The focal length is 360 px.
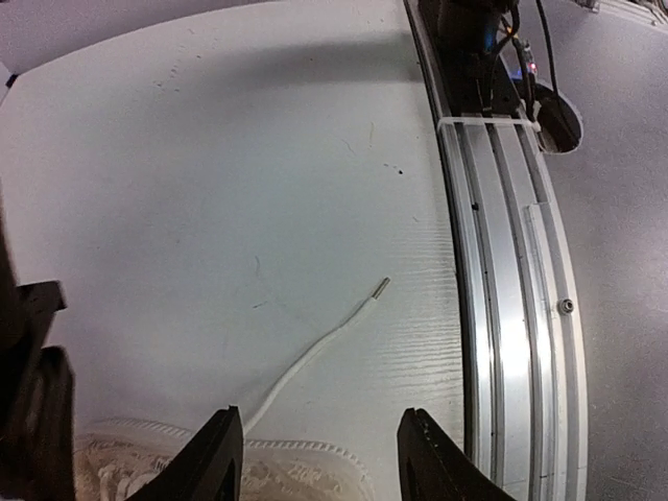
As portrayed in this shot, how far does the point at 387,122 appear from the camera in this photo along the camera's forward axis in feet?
1.01

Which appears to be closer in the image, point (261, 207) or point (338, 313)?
point (338, 313)

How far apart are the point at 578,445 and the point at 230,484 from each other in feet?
0.79

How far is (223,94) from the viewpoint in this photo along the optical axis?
34.1 cm

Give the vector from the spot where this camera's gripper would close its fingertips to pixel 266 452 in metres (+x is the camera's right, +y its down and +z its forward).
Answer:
(-0.041, 0.092, 0.120)

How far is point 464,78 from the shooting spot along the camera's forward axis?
0.30 meters

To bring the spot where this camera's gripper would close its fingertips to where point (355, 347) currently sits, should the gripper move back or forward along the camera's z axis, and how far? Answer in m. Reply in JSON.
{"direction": "forward", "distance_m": 0.143}

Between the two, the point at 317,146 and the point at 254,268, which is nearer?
the point at 254,268

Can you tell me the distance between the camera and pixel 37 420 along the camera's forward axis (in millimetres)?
68

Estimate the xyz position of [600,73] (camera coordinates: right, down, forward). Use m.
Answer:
(0.327, -0.202, 0.300)

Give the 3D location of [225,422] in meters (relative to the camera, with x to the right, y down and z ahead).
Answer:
(-0.026, 0.047, 0.083)

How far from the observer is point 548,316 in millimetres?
216

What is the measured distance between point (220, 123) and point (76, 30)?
456 mm

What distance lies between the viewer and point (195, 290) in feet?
0.86

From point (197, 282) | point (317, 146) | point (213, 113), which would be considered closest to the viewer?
point (197, 282)

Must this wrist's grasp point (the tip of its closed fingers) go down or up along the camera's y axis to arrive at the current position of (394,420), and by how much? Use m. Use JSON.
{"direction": "down", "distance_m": 0.066}

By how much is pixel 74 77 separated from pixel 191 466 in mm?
572

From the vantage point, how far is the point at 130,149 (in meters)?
0.33

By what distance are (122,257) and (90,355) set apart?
0.09 m

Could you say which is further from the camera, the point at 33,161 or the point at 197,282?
the point at 33,161

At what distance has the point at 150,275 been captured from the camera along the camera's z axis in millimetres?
271

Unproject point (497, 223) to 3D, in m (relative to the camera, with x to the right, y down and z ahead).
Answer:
(0.131, -0.015, 0.249)

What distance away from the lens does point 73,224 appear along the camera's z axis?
300 mm

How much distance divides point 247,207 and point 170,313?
106 mm

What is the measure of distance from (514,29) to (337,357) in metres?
0.34

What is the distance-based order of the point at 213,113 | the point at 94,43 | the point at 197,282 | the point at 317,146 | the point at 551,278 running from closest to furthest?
the point at 551,278, the point at 197,282, the point at 317,146, the point at 213,113, the point at 94,43

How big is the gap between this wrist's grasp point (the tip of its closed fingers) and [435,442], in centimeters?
3.4
